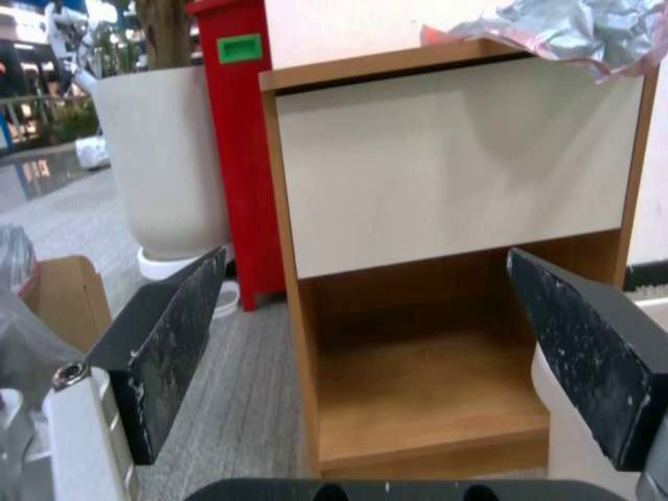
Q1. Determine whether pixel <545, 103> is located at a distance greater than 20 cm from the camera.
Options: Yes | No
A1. Yes

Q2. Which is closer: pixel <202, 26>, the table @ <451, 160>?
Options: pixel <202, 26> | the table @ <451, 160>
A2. the table @ <451, 160>

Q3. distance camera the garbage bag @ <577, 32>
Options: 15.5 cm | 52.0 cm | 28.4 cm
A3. 28.4 cm

